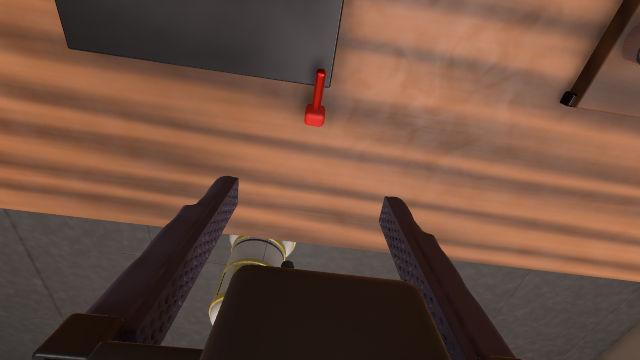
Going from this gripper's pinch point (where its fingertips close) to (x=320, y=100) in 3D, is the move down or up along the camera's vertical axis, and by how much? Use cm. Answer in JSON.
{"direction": "up", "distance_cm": 8.0}

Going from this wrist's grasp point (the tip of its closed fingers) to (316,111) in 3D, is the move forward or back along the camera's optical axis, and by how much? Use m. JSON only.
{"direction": "forward", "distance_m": 0.095}

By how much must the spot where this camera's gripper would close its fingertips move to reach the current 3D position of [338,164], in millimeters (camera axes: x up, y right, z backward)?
(28, 25, -153)

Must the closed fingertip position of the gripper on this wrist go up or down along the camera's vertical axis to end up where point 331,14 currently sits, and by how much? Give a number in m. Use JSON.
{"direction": "up", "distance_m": 0.139}

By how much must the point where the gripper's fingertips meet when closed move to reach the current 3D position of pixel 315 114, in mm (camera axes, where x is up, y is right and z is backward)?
(69, 1, -94)

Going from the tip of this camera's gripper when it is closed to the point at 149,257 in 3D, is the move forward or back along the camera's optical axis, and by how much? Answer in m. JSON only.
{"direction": "back", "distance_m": 0.075}

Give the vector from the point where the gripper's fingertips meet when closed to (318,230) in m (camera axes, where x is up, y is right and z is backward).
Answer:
(-0.052, 0.003, -0.203)

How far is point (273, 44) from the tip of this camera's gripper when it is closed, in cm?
14.6

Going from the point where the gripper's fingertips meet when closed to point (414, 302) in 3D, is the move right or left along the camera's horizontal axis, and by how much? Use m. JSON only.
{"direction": "right", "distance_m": 0.020}

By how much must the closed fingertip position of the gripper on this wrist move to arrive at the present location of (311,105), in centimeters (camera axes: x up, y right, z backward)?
(7.8, -0.3, -9.8)

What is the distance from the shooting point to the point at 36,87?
0.28 meters

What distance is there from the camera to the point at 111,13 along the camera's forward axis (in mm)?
232

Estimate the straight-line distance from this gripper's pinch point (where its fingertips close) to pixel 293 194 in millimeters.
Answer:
177

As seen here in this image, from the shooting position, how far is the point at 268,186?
0.34 metres

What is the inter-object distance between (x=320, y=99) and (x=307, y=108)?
17 millimetres

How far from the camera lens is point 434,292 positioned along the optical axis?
0.10m

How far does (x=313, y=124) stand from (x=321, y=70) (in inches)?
2.05

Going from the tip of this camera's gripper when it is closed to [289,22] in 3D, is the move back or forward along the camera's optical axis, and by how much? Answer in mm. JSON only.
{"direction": "forward", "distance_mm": 65}

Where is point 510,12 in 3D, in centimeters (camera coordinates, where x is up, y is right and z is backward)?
(13.7, 15.6, -24.3)
